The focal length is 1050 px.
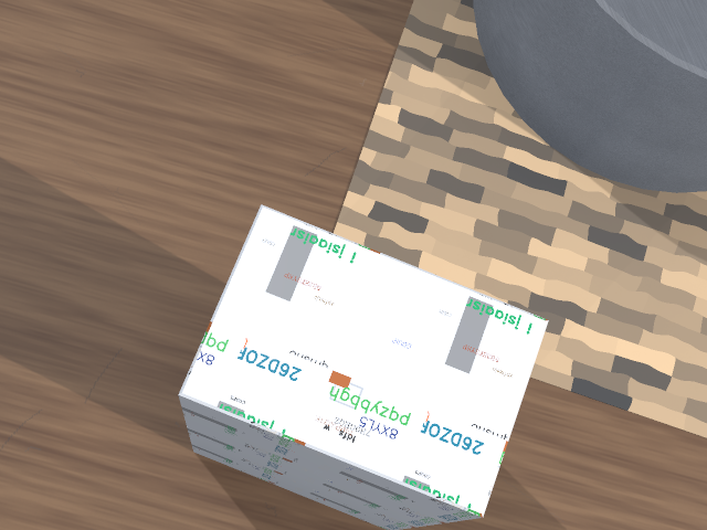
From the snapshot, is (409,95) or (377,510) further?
(409,95)

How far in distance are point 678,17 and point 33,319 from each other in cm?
34.9

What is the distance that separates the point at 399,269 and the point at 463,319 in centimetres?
2.4

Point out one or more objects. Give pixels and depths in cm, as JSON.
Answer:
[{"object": "box", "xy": [358, 378], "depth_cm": 29.9}]

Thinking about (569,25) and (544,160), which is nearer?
(569,25)

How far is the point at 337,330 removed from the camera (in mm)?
302

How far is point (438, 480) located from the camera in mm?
294

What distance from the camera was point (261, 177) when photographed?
1.614 ft

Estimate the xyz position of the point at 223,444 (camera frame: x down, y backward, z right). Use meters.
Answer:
(0.064, -0.374, -0.046)

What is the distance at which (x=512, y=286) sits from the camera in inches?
19.37

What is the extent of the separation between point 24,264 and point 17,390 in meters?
0.057

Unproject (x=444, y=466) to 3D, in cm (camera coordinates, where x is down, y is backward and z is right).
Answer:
(5.7, -29.5, 2.6)

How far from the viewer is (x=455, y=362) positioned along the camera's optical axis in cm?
30.4

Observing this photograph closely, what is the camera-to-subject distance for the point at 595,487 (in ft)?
1.549

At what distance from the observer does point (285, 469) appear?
14.81 inches

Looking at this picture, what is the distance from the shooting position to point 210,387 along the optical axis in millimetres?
293

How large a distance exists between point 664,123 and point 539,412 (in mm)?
139
